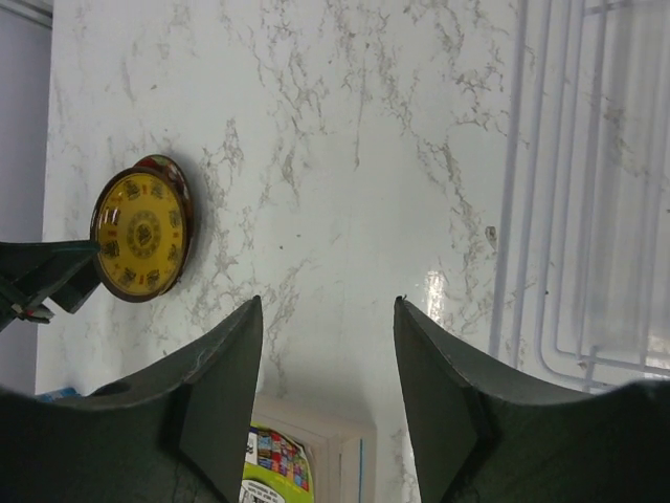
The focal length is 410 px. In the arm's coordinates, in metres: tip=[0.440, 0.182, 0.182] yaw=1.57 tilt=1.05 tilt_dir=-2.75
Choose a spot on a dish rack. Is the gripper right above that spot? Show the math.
Dish rack: pixel (582, 296)
Where the gripper would land: (462, 294)
Error right in the picture ≈ 0.073 m
Error up in the picture ≈ 0.000 m
Picture right, in the arm's axes = (cos(yaw), sin(yaw)) = (cos(1.57), sin(1.57)) = (0.001, 1.000)
Picture up, in the arm's axes = (-sin(yaw), cos(yaw)) = (-1.000, 0.001)
Move = error right * picture right + error up * picture up = 0.073 * (0.001, 1.000) + 0.000 * (-1.000, 0.001) = (0.000, 0.073) m
New position = tip + move = (0.440, 0.182) + (0.000, 0.073) = (0.440, 0.255) m
Length of the move = sqrt(0.000^2 + 0.073^2) = 0.073 m
Lined up (within 0.02 m)? 0.073 >= 0.02, so no
